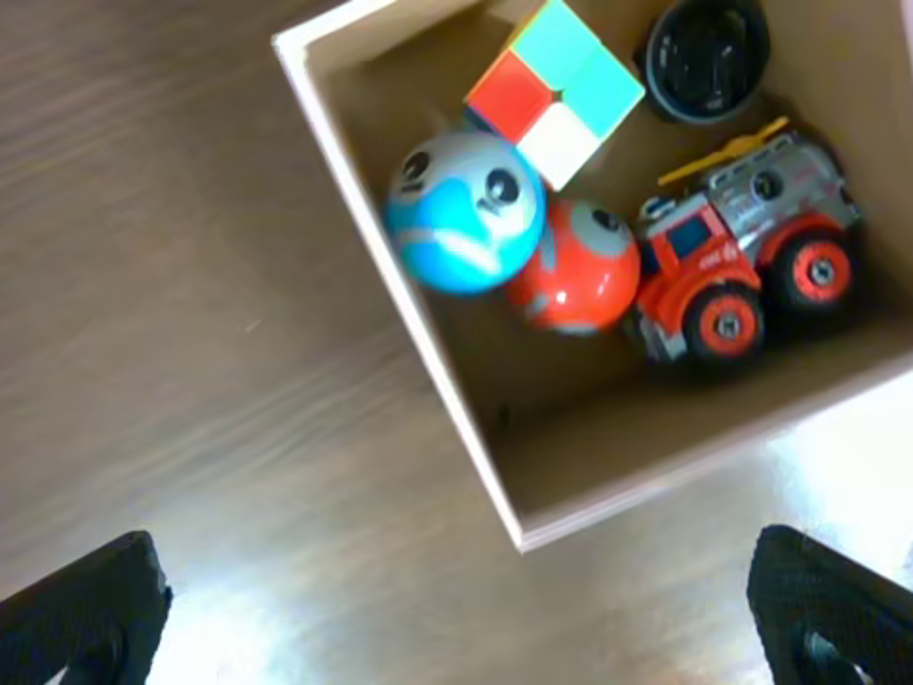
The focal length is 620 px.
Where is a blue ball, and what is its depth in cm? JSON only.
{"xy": [463, 206], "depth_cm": 20.9}
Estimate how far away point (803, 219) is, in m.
0.250
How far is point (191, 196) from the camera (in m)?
0.281
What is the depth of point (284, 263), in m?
0.292
